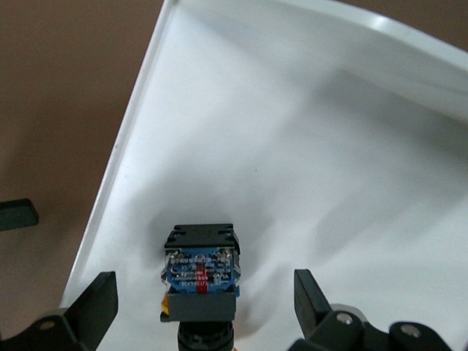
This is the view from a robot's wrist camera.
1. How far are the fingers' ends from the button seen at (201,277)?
2.8 cm
